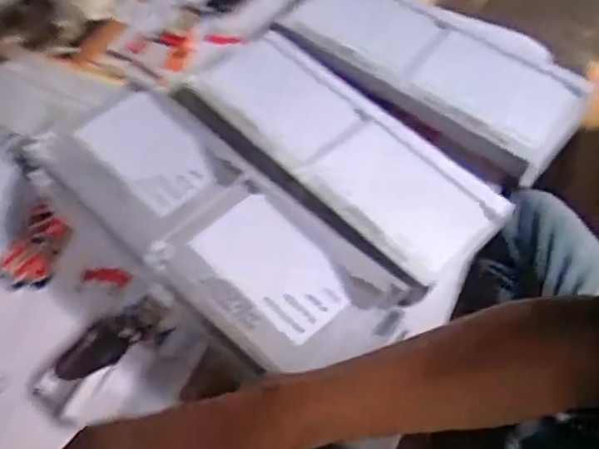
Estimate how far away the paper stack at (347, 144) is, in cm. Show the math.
Edges: (213, 67), (462, 249)
True span ≈ 28.5 cm
Span in pixels = √((462 − 213)² + (249 − 67)²) = 308 px
Focal length ≈ 610 px
Depth = focal length × true span / span in pixels = 610 × 28.5 / 308 = 56.4 cm
